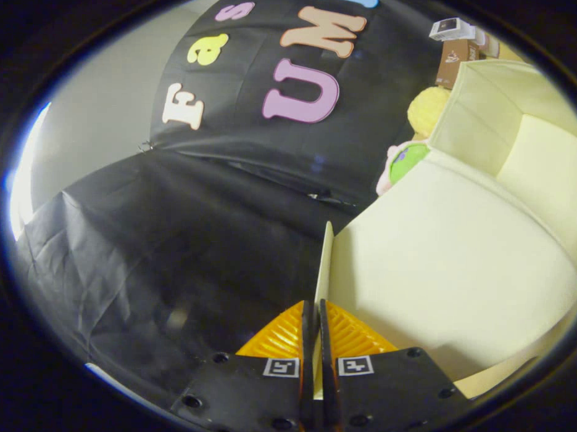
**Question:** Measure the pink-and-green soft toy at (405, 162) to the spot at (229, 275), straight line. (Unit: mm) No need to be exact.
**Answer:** Somewhere around 584 millimeters.

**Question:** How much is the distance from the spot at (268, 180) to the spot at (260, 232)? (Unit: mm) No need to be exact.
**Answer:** Close to 317 millimeters.

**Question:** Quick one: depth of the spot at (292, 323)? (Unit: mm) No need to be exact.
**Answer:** 107 millimeters or so.

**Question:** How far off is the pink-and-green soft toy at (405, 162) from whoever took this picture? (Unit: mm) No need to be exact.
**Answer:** 385 millimeters from the camera.

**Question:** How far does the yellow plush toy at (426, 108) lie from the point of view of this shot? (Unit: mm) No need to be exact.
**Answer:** Close to 323 millimeters.

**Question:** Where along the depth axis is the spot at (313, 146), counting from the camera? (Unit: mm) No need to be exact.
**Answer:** Roughly 799 millimeters from the viewpoint.

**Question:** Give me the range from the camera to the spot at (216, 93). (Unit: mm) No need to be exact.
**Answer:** About 712 millimeters from the camera.

